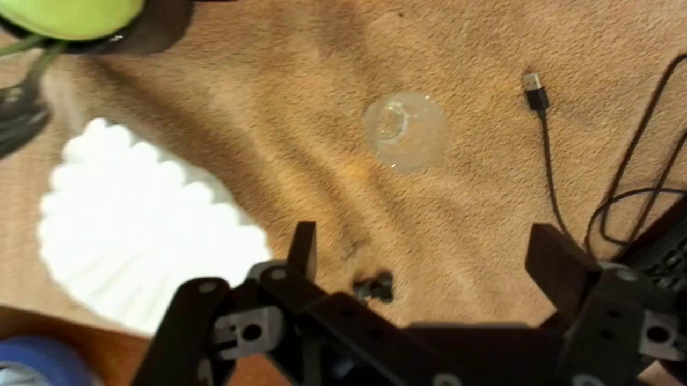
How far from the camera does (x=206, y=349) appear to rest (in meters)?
0.086

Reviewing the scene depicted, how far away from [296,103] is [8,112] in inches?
6.90

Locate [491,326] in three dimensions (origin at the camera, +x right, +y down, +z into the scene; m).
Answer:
(0.036, 0.032, 0.097)

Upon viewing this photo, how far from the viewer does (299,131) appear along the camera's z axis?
29.7 centimetres

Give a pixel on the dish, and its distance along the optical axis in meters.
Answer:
(145, 220), 0.237 meters

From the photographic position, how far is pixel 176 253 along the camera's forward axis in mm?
243

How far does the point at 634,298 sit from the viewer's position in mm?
103

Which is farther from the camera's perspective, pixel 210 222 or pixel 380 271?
pixel 380 271

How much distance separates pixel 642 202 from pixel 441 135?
0.212 metres

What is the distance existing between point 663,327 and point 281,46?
0.255m

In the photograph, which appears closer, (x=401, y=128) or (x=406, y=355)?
(x=406, y=355)

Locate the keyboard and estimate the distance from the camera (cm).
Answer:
[668, 259], 36.6 cm

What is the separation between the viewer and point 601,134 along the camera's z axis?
13.08 inches

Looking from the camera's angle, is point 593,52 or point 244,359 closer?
point 593,52

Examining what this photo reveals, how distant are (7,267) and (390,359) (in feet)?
1.139

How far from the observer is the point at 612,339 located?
0.272 ft

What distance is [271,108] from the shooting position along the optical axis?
285 mm

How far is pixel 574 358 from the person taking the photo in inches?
2.94

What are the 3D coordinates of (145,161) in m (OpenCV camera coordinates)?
(-0.114, -0.019, 0.223)
